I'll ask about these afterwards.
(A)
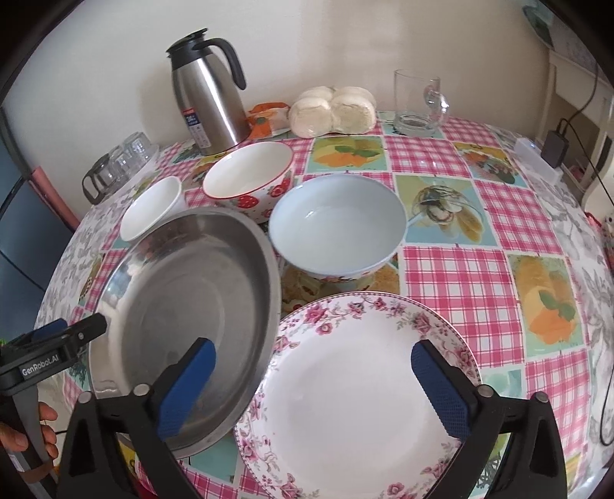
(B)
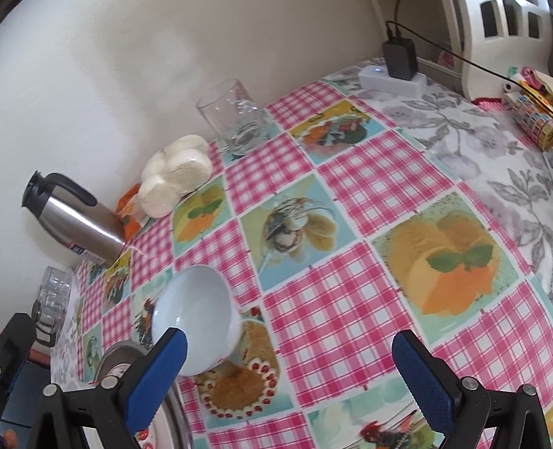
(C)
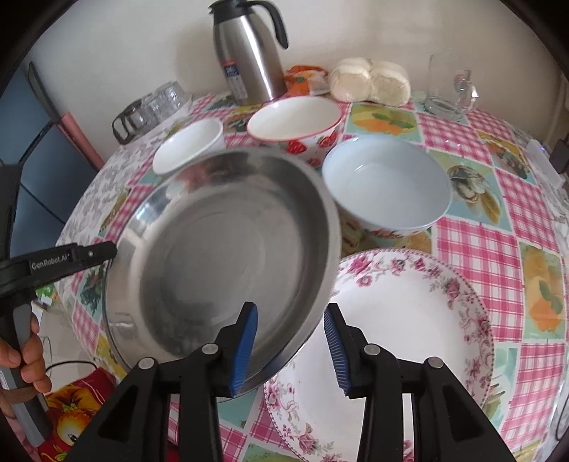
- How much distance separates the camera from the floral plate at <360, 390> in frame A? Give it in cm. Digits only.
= 15.9
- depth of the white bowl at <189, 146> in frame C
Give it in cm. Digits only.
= 29.0
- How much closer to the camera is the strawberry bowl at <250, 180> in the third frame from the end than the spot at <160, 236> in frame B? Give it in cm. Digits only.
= 9.8
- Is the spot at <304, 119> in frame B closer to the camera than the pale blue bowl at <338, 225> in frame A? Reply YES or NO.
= NO
